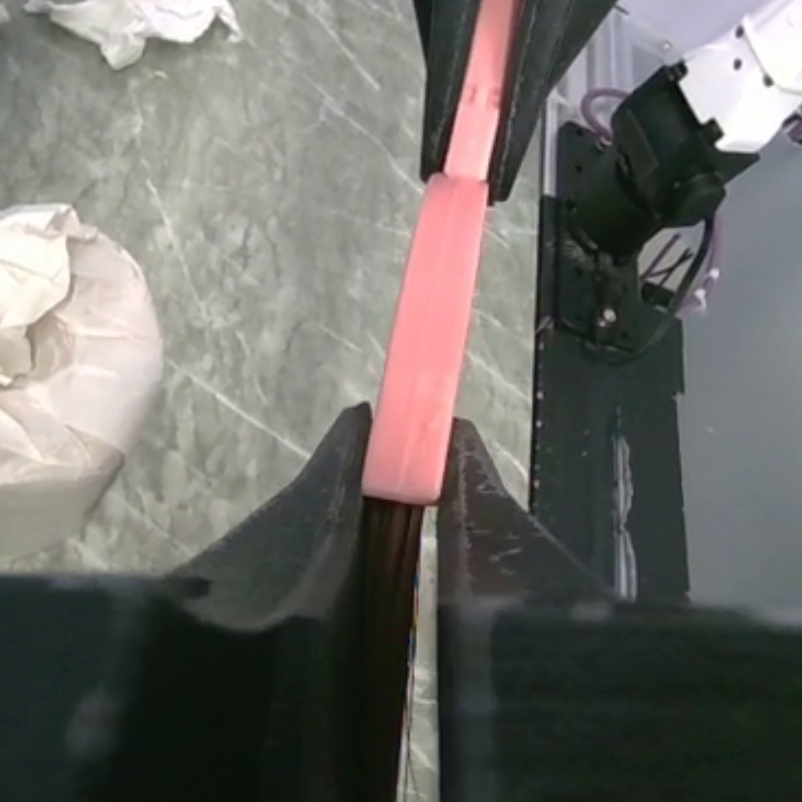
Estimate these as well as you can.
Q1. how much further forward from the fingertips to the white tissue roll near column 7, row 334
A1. approximately 11.6 centimetres

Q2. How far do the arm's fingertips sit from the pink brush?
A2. approximately 2.2 centimetres

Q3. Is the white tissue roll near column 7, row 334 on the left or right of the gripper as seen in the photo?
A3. left

